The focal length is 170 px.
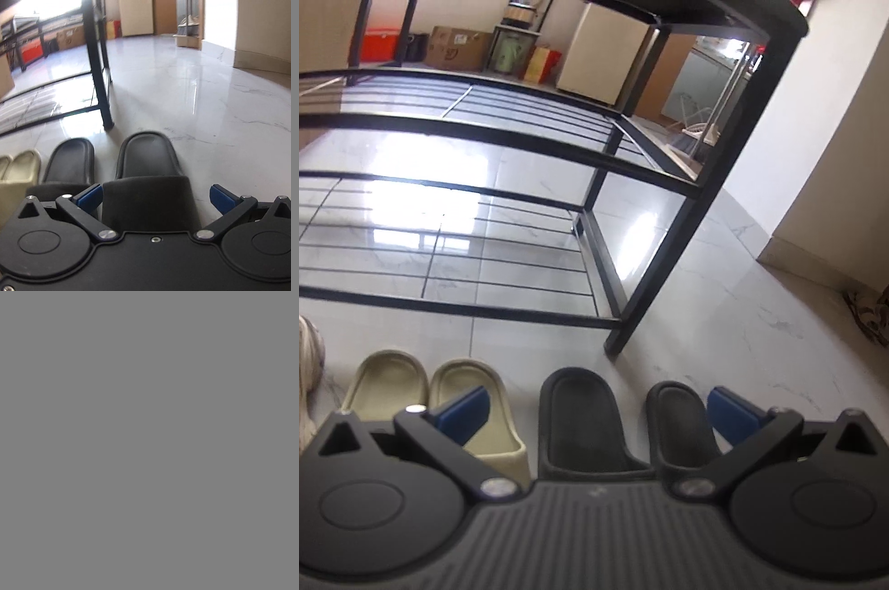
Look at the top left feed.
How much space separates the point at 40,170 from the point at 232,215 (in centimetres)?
32.7

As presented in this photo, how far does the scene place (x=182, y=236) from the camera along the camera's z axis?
0.055 metres

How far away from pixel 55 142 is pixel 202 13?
44.37 inches

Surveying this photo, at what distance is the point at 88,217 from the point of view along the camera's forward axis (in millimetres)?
68

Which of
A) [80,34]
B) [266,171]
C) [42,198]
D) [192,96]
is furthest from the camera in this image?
[80,34]

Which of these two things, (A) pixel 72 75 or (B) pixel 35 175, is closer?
(B) pixel 35 175

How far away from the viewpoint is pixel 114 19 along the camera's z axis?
2174mm

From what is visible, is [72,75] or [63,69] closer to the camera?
[72,75]

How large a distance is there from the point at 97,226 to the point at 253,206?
0.255 ft

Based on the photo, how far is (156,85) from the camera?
1.742 feet

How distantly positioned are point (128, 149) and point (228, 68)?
721mm

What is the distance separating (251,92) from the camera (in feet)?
1.590

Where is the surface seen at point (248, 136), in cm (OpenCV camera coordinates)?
(22.5, -2.1, 31.8)

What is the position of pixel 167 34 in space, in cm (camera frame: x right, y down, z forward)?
(29.1, -162.6, 202.9)

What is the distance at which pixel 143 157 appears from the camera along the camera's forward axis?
267 mm

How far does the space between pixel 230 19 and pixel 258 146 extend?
2.442 feet

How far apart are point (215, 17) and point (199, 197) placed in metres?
1.011

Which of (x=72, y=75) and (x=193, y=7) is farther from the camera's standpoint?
(x=193, y=7)

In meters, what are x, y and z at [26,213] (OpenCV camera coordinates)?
(-0.063, 0.035, 0.065)

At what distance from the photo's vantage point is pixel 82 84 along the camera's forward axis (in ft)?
1.922

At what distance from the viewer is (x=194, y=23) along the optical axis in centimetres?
95.3

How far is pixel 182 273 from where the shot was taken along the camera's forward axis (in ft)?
0.123

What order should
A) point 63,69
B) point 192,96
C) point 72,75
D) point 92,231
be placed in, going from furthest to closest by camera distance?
point 63,69, point 72,75, point 192,96, point 92,231
